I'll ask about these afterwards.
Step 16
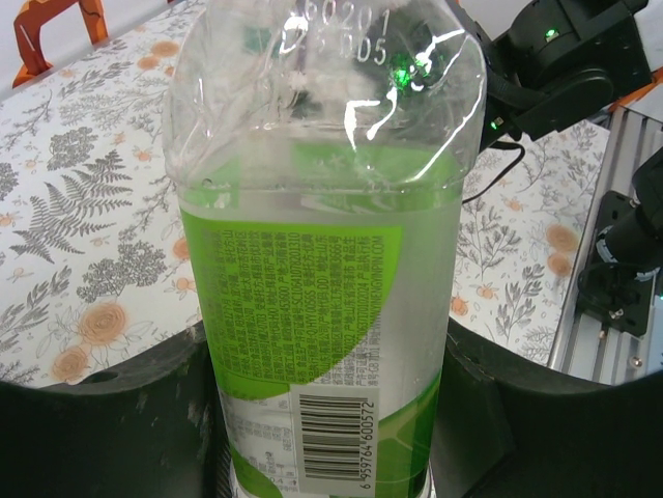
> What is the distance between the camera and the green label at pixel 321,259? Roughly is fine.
It's roughly 74 millimetres from the lens.
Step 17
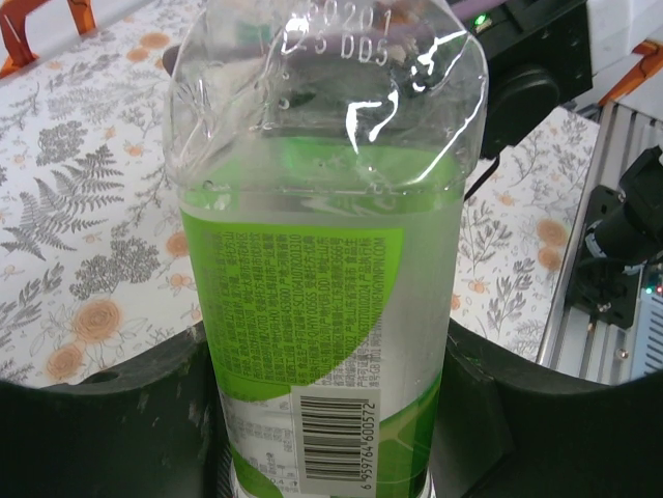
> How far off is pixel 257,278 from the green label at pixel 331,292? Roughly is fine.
Roughly 13 millimetres.
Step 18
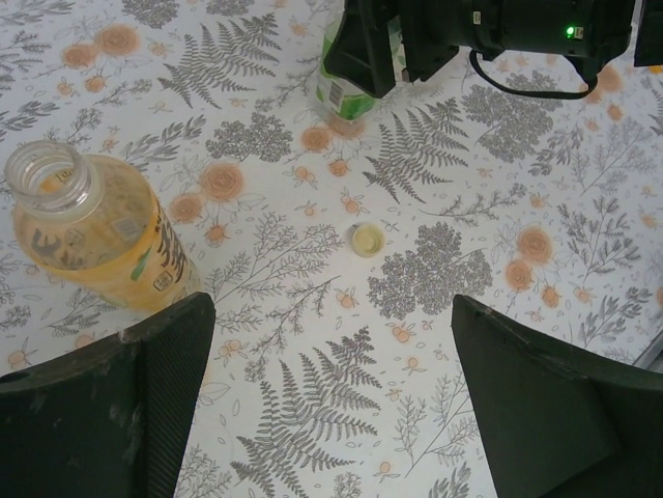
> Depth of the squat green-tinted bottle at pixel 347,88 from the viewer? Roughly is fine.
366 millimetres.
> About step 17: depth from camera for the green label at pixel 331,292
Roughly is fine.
Roughly 68 millimetres.
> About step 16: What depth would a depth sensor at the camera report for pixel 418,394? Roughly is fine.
About 88 millimetres from the camera.
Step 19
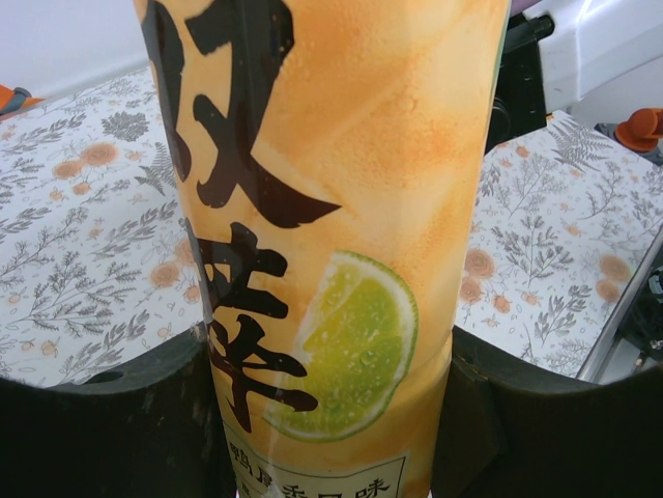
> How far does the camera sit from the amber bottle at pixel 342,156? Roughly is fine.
About 61 millimetres from the camera.
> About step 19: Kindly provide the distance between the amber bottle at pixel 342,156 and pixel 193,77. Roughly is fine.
approx 26 millimetres
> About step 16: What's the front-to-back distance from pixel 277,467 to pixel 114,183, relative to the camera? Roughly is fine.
Close to 362 millimetres.
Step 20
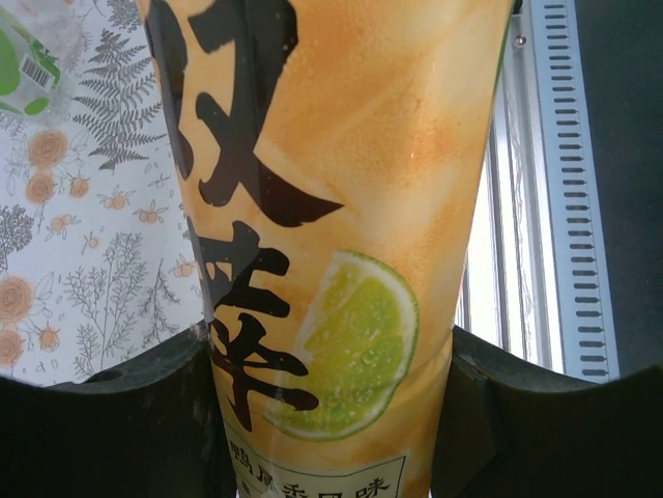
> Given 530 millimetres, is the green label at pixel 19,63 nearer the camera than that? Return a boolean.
True
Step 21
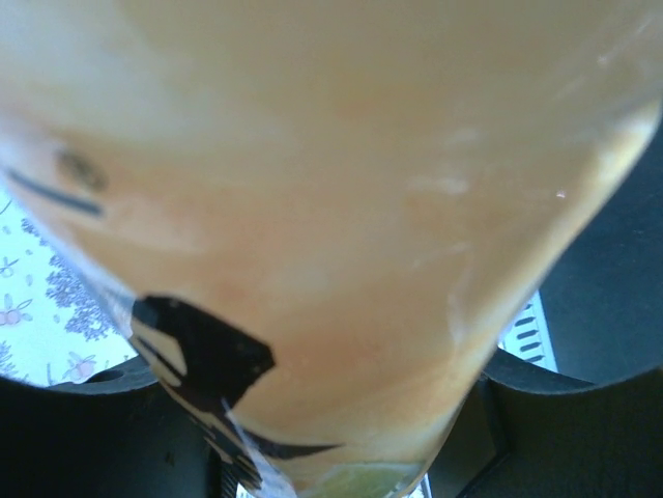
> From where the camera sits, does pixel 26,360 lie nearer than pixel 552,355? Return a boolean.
True
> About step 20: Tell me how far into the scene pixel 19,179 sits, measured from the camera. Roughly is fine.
Its depth is about 387 millimetres.
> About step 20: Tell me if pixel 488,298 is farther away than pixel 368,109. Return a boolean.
True
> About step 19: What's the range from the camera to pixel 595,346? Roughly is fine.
It's about 439 millimetres away.
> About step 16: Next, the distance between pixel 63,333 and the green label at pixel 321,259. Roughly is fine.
Roughly 382 millimetres in a straight line.
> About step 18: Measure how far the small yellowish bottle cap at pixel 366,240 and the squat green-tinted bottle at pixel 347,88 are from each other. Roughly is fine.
I get 140 millimetres.
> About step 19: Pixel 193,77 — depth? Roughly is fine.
Pixel 193,77 sits about 62 millimetres away.
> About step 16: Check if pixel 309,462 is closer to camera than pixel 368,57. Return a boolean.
False
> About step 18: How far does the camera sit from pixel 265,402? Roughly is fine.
334 millimetres.
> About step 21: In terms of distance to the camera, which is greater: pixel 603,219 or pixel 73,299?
Pixel 603,219 sits farther back.
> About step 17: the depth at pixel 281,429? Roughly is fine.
Looks like 81 millimetres.
